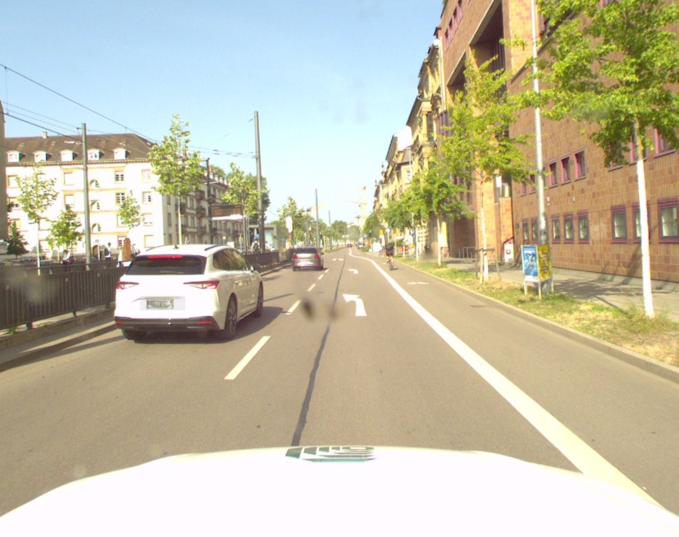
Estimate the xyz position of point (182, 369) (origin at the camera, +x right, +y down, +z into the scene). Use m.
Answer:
(-2.06, 1.29, 7.06)

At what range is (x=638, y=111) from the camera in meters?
7.70

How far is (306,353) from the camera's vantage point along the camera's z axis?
7873 mm

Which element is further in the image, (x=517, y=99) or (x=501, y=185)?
(x=501, y=185)

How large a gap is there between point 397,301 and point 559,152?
8.94 metres

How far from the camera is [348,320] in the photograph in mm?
11128

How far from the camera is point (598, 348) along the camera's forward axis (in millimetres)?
7890

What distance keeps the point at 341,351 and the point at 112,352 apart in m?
3.36

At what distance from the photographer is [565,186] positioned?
61.4ft

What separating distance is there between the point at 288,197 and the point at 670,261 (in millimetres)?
40382

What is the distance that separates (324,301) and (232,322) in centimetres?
592

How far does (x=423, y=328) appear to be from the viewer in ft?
32.4

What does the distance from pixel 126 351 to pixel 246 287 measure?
273 centimetres

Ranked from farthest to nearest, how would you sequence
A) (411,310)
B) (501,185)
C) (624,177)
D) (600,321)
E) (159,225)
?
(159,225) → (501,185) → (624,177) → (411,310) → (600,321)

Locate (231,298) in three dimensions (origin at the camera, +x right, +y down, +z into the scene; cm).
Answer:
(-182, 48, 902)

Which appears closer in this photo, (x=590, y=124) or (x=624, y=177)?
(x=590, y=124)

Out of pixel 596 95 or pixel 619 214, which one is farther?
pixel 619 214

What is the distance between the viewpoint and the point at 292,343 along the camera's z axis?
866 cm

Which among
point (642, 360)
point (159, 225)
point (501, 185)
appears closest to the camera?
point (642, 360)

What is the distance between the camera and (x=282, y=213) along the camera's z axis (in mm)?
50400

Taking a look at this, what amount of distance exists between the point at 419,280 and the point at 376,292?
17.7 feet

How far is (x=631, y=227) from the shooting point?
14.5 meters

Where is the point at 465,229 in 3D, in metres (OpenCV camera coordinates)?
(9.33, -2.93, 40.84)
